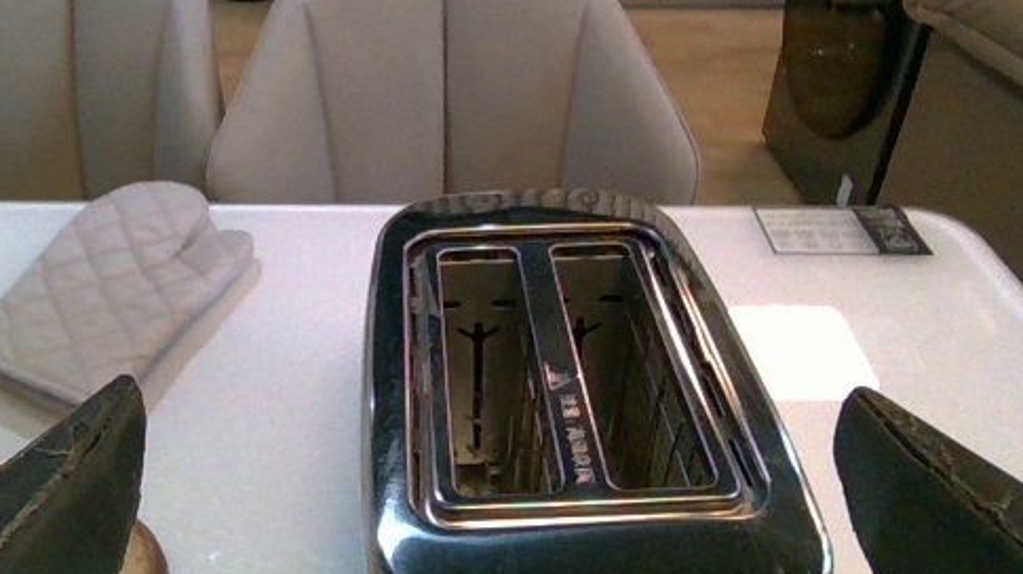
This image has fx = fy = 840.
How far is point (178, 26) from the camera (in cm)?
91.1
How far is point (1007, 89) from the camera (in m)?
1.388
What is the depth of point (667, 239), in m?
0.405
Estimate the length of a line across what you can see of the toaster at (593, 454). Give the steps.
True span ≈ 15.3 cm
Endpoints: (361, 454), (796, 454)
Span in the image = 796 - 361 = 435 px
